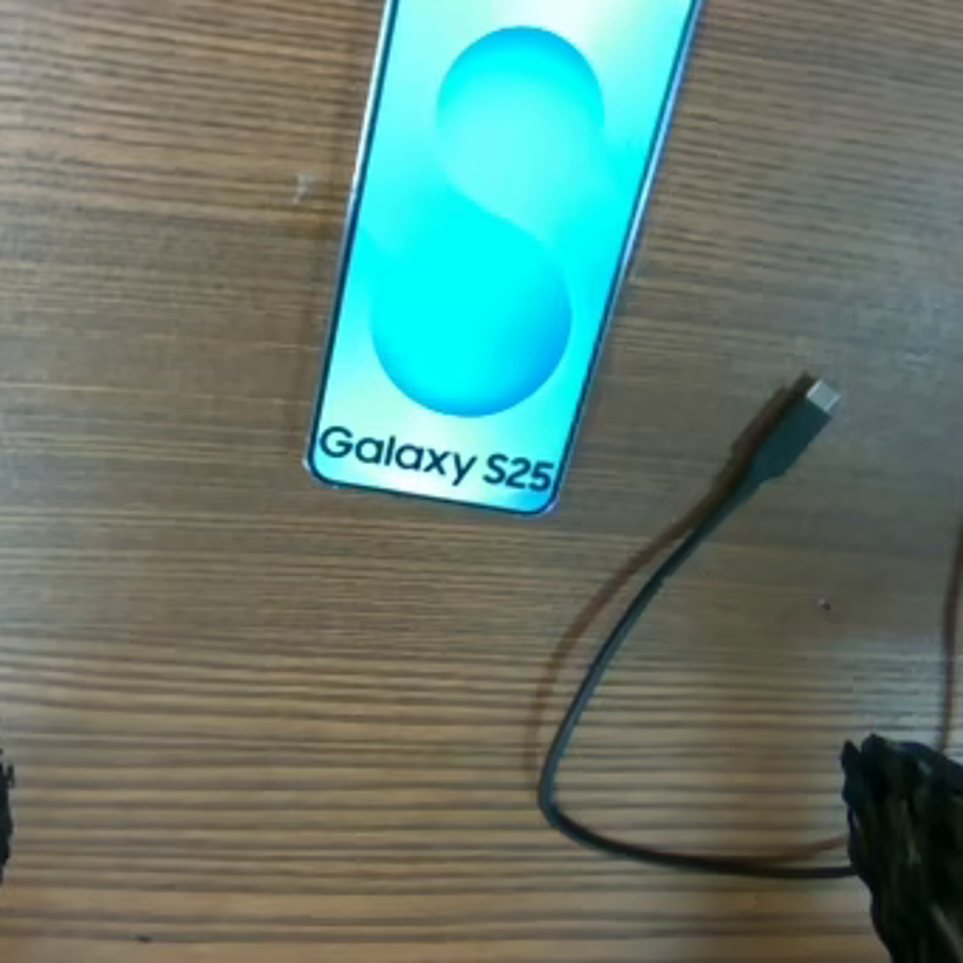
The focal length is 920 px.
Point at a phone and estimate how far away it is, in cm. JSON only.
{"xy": [537, 32], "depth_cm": 21.0}
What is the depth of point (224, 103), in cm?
21.4
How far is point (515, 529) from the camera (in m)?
0.27
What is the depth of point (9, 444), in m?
0.24
